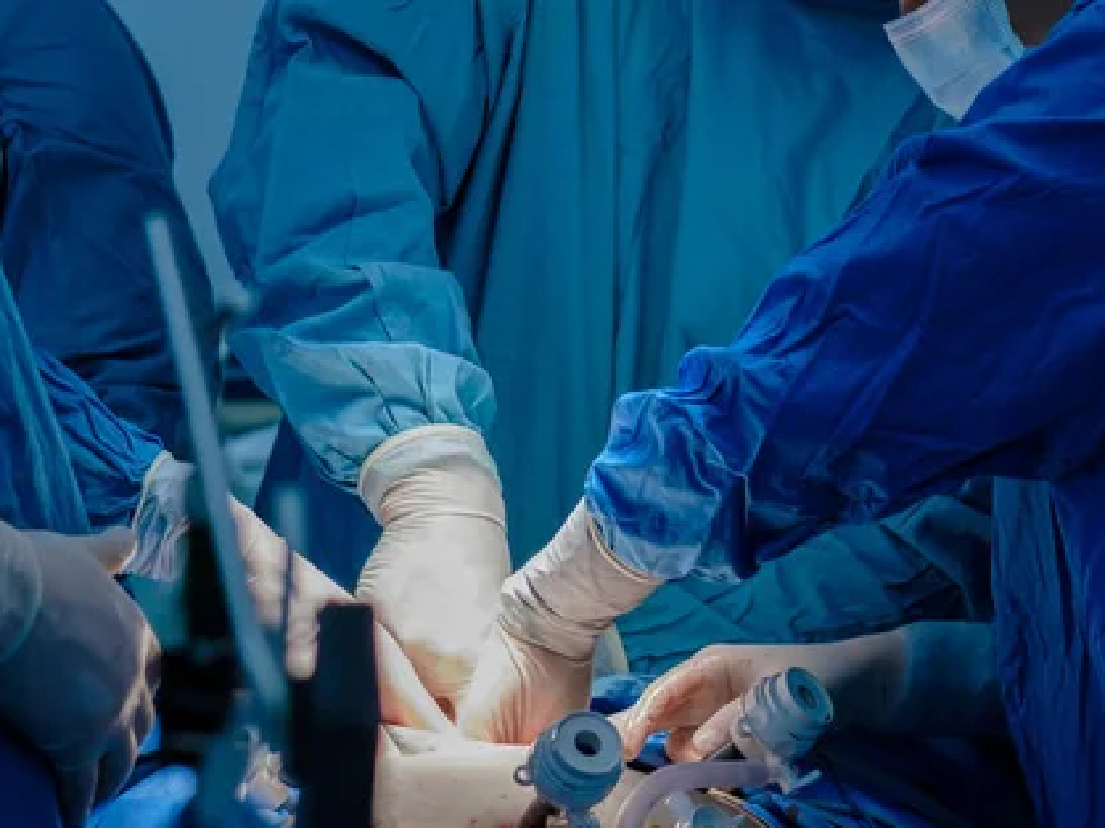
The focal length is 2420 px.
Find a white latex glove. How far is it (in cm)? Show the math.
Location: (849, 675)
Opposite edges: (611, 718), (997, 675)
Size in the image = √((997 - 611)² + (718 - 675)²) = 388 px
True size ≈ 24.0 cm
Depth = focal length · true size / size in the image = 2420 · 24.0 / 388 = 149.7 cm
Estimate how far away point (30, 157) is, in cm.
181.0
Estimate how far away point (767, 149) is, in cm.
173.6
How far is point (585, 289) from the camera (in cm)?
177.9
